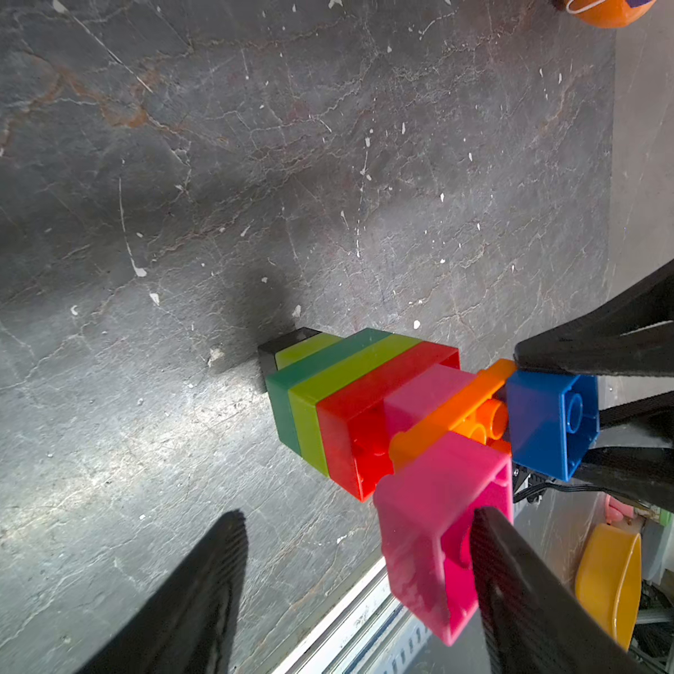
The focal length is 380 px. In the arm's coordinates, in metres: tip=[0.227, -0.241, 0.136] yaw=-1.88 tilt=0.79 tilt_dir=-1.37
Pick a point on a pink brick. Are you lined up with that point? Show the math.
Pink brick: at (438, 542)
Going straight down, the gripper lands at: (358, 536)
Offset right in the picture ~ 0.005 m
Offset up in the picture ~ 0.007 m
Picture right, in the arm's axes = (cos(yaw), sin(yaw)) = (cos(-1.88), sin(-1.88)) = (-0.304, -0.953)
Picture up, in the arm's axes = (-sin(yaw), cos(yaw)) = (0.953, -0.304)
Move = offset right * picture right + offset up * picture up = 0.005 * (-0.304, -0.953) + 0.007 * (0.953, -0.304) = (0.005, -0.007) m
Goal = tip + move = (0.227, -0.241) + (0.005, -0.007) = (0.232, -0.248) m
Distance to move = sqrt(0.005**2 + (-0.007)**2) = 0.009 m
Lined up (within 0.02 m)? 0.009 < 0.02, so yes
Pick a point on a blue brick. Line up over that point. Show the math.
Blue brick: at (549, 425)
Going straight down, the gripper lands at: (358, 536)
Offset right in the picture ~ 0.065 m
Offset up in the picture ~ 0.017 m
Picture right, in the arm's axes = (cos(yaw), sin(yaw)) = (cos(-1.88), sin(-1.88)) = (-0.304, -0.953)
Picture up, in the arm's axes = (-sin(yaw), cos(yaw)) = (0.953, -0.304)
Move = offset right * picture right + offset up * picture up = 0.065 * (-0.304, -0.953) + 0.017 * (0.953, -0.304) = (-0.004, -0.067) m
Goal = tip + move = (0.227, -0.241) + (-0.004, -0.067) = (0.223, -0.308) m
Distance to move = sqrt((-0.004)**2 + (-0.067)**2) = 0.067 m
Already lined up (within 0.02 m)? 0.067 >= 0.02, so no
